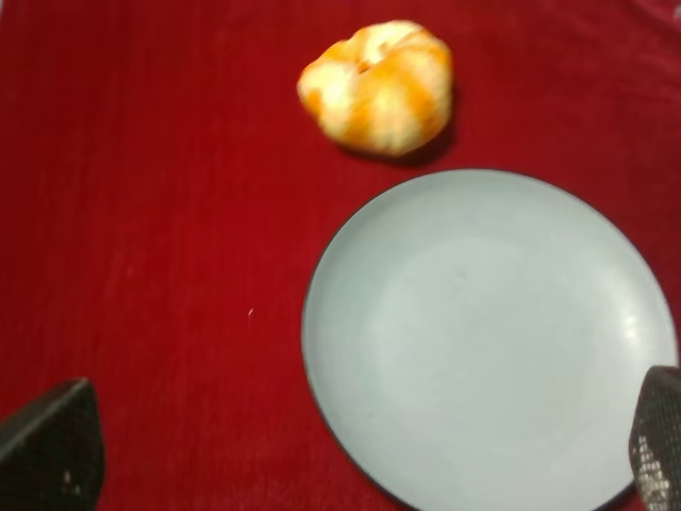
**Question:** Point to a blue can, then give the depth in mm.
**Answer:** I'd need a view that shows the blue can, and this one doesn't.

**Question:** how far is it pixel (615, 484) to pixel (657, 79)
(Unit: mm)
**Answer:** 305 mm.

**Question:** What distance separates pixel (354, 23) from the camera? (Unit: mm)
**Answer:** 511 mm.

